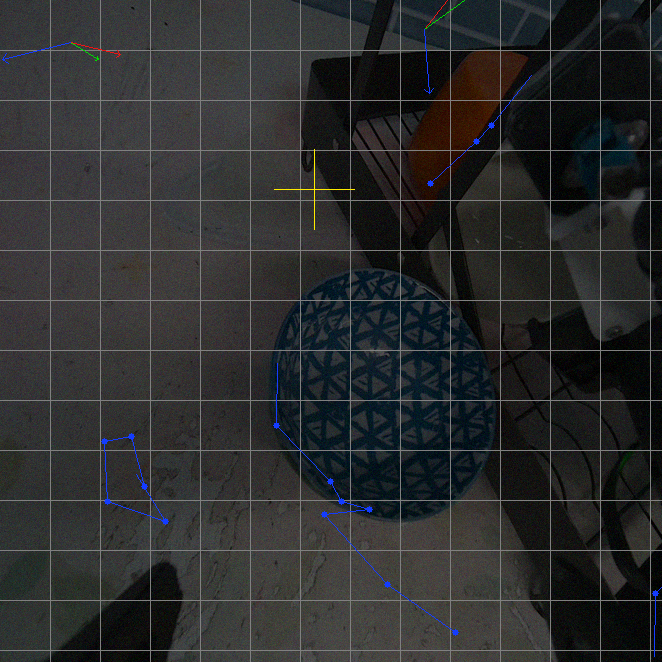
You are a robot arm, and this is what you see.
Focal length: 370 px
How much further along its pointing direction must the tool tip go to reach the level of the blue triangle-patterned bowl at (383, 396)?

~0.134 m

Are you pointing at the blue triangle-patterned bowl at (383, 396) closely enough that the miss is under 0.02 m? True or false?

false

